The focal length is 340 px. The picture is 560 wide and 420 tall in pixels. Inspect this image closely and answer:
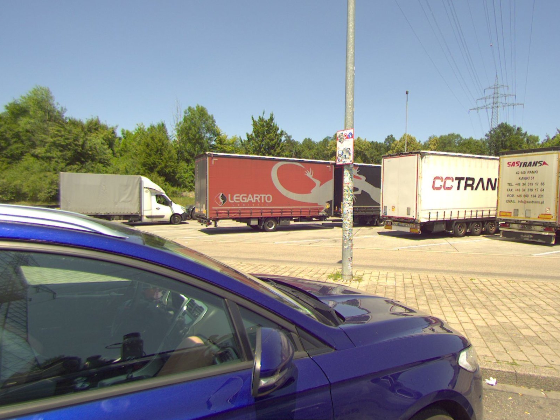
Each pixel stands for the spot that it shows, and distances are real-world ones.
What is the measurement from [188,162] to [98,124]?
14.1m

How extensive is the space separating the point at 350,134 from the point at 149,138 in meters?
35.9

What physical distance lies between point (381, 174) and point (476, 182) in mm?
4929

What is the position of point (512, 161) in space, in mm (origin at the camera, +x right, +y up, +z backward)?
(10602, 2114, -15030)

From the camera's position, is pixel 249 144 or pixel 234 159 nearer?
pixel 234 159

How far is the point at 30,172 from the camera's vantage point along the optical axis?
118 feet

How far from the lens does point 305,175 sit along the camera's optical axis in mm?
20113

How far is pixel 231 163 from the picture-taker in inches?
713

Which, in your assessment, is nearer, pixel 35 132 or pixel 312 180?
pixel 312 180

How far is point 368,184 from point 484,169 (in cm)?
691

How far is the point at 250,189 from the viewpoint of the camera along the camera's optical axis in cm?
1862

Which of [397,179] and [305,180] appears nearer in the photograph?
[397,179]

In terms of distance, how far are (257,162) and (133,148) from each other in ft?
93.3

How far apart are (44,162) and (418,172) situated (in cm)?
3714

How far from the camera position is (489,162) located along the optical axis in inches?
700

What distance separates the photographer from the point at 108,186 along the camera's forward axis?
72.5 ft

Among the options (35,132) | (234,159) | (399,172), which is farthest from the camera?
(35,132)

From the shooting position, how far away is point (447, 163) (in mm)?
16252

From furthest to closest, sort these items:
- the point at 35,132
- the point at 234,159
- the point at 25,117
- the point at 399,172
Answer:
the point at 25,117 → the point at 35,132 → the point at 234,159 → the point at 399,172

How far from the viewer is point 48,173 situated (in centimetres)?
3025

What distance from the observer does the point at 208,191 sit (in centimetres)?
1764

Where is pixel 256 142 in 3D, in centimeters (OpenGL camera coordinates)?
(-297, 819, -4408)

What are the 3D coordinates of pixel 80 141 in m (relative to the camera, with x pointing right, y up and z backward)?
(-20.92, 6.97, -37.85)
